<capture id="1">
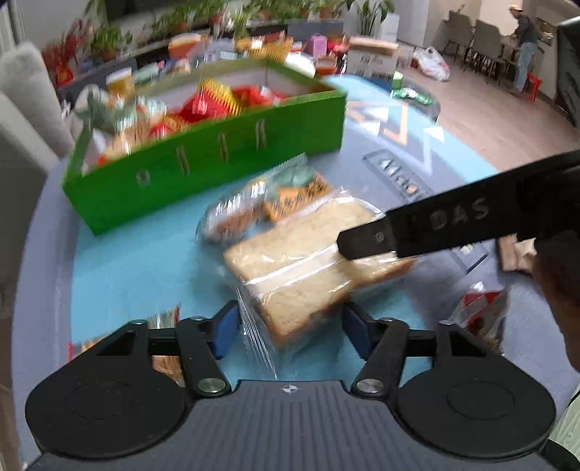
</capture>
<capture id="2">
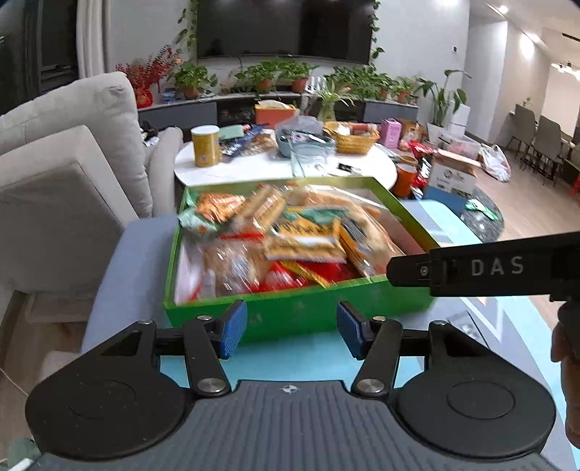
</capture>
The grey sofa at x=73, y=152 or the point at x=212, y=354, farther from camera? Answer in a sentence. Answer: I'd go with the grey sofa at x=73, y=152.
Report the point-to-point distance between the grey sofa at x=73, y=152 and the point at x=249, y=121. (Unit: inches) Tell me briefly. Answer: Around 79.9 inches.
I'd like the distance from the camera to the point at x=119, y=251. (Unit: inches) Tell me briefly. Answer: Roughly 13.0 inches.
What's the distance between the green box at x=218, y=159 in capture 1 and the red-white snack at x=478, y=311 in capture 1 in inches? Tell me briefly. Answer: Approximately 9.0 inches.
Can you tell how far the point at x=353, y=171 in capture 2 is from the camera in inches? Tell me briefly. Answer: Around 29.3 inches.
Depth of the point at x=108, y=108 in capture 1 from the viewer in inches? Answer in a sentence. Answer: The camera is 8.1 inches from the point at x=108, y=108 in capture 1.
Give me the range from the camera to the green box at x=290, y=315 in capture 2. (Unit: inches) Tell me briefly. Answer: Looks like 9.0 inches.
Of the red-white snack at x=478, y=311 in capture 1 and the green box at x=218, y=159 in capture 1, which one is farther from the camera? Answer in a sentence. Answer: It would be the green box.
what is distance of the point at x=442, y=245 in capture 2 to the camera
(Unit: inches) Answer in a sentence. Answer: That's 14.5 inches.
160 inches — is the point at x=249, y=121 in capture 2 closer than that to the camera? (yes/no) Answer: Yes
